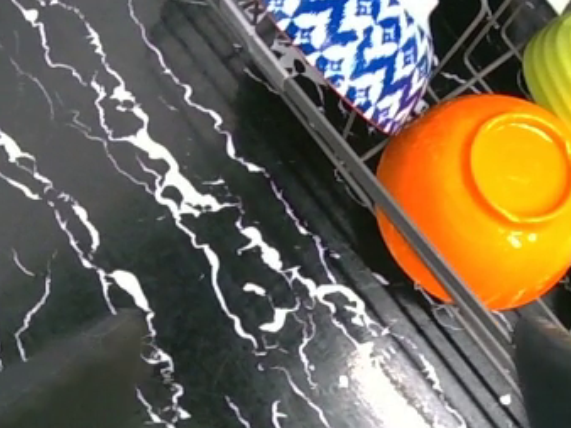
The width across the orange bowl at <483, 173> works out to 4.1 in.
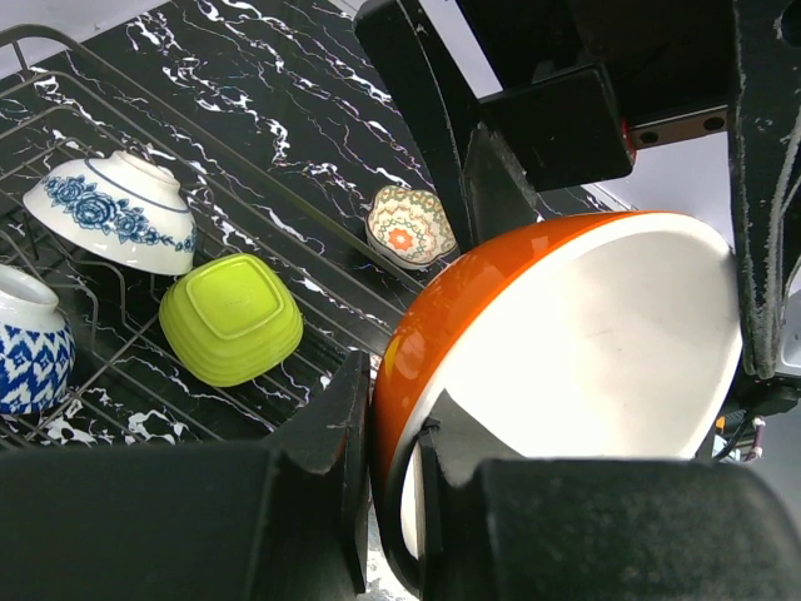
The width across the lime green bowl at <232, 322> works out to 3.7 in.
